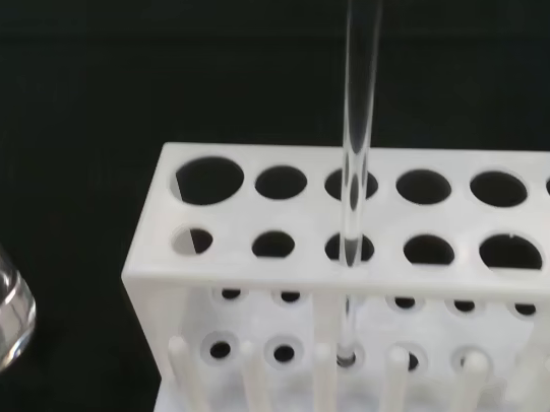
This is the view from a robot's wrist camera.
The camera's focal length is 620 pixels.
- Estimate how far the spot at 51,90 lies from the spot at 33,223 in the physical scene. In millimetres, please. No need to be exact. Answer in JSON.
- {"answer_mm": 125}
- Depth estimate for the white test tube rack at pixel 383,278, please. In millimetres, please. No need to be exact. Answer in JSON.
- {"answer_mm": 216}
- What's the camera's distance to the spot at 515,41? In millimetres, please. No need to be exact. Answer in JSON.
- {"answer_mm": 447}
